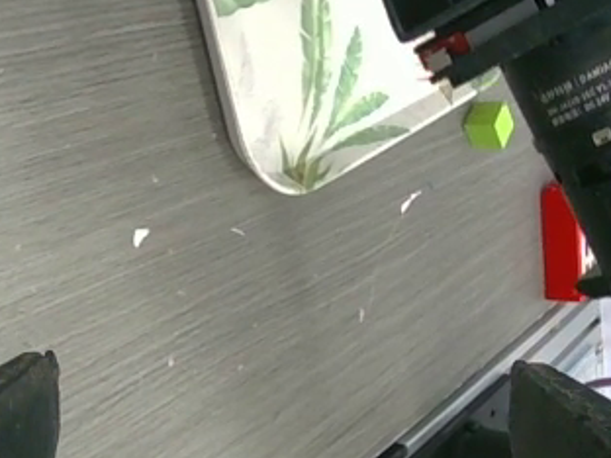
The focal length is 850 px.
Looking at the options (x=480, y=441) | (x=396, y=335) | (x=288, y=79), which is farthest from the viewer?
(x=480, y=441)

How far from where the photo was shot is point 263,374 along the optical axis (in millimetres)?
452

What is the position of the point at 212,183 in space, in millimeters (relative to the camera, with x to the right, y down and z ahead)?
(-46, -22, 418)

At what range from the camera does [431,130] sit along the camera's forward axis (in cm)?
58.3

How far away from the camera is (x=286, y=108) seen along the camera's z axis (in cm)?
45.5

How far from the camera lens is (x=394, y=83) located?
53.7 cm

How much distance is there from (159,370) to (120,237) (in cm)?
6.7

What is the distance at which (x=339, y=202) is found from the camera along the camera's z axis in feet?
1.643

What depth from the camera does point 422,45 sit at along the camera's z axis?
32.8 centimetres

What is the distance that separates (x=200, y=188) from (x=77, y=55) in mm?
90

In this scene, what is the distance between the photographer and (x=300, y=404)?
477 mm

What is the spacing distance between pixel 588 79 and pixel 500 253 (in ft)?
1.244

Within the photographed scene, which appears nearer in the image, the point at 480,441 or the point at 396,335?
the point at 396,335

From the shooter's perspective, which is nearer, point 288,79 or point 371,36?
point 288,79

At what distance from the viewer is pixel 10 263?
12.98 inches

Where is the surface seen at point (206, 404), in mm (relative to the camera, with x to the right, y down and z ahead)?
(-49, 87, 418)

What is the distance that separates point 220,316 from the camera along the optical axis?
42.5 centimetres

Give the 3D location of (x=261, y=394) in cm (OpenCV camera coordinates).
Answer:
(-2.4, 8.9, 45.0)

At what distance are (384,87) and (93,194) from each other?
8.99 inches

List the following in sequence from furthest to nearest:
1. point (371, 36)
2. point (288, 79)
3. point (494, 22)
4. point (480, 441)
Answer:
point (480, 441)
point (371, 36)
point (288, 79)
point (494, 22)

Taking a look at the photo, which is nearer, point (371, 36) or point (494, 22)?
point (494, 22)

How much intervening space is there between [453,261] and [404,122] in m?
0.129

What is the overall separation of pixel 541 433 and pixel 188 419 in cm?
30.3
